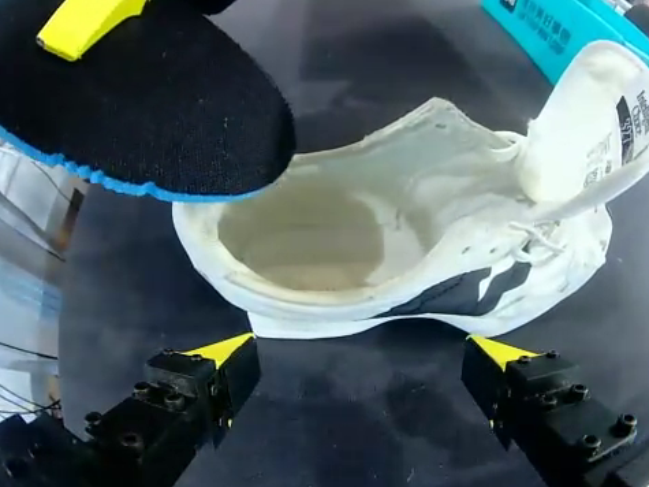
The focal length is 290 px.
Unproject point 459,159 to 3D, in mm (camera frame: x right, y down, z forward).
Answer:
(65, -41, 124)

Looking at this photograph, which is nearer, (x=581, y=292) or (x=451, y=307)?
(x=451, y=307)

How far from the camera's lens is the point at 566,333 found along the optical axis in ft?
0.53

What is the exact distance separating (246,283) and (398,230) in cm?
10.4

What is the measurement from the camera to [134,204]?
0.25m

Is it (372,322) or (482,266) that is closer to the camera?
(482,266)

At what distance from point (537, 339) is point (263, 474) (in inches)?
8.85

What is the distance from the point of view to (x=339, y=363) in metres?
0.18

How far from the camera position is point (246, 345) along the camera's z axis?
105 mm

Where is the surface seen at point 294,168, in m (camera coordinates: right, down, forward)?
(-0.015, -0.036, 0.136)

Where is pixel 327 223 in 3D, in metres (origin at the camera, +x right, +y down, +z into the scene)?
(0.002, -0.012, 0.181)

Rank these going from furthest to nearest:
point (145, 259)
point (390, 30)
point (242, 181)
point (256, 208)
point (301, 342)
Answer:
point (390, 30)
point (145, 259)
point (301, 342)
point (256, 208)
point (242, 181)

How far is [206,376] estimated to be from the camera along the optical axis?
0.242 feet

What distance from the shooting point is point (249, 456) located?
159 millimetres

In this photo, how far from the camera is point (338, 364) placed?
179 mm

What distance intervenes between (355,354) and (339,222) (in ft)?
0.29

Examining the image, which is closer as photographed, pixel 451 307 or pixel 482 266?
pixel 482 266

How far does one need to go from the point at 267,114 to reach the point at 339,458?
0.20m

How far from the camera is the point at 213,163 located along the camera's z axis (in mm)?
70

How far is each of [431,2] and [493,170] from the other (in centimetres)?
51.9

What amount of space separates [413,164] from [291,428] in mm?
181

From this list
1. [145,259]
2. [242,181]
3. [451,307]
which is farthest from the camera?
[145,259]

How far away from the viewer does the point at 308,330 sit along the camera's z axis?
17.9cm
